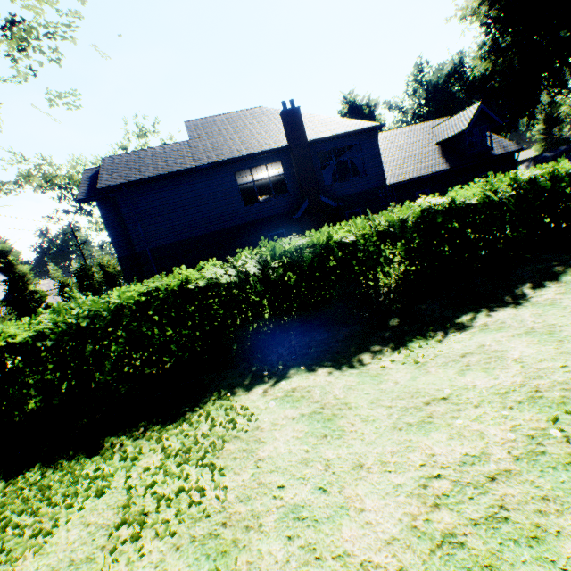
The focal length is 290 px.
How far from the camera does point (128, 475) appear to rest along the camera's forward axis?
3.90 meters

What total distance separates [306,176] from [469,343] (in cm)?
1330

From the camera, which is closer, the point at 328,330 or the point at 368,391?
the point at 368,391

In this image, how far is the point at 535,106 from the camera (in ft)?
173

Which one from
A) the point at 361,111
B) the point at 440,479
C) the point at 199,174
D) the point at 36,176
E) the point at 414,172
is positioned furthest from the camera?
the point at 361,111

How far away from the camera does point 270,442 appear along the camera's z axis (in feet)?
12.5

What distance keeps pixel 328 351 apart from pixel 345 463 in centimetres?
300

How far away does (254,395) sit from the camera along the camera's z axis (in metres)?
5.05

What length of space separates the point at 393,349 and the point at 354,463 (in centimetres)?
301

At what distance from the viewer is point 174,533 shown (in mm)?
2900

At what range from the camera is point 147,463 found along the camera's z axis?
4.11 metres

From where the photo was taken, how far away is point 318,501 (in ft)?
9.40

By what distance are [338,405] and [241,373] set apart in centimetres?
247

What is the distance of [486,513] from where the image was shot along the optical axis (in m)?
2.50

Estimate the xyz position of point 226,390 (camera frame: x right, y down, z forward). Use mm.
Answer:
(-1151, 2034, 5539)

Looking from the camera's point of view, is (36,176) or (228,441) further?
(36,176)

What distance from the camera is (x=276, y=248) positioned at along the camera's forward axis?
22.3 ft

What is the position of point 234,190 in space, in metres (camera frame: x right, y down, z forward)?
(-2.86, -5.29, 15.91)

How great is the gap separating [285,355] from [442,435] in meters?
3.46

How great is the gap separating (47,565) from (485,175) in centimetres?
2560

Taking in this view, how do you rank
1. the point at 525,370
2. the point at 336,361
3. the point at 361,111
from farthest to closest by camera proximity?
1. the point at 361,111
2. the point at 336,361
3. the point at 525,370

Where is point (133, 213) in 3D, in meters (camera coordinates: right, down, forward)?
(-7.90, -3.73, 14.84)

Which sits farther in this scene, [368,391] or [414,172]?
[414,172]
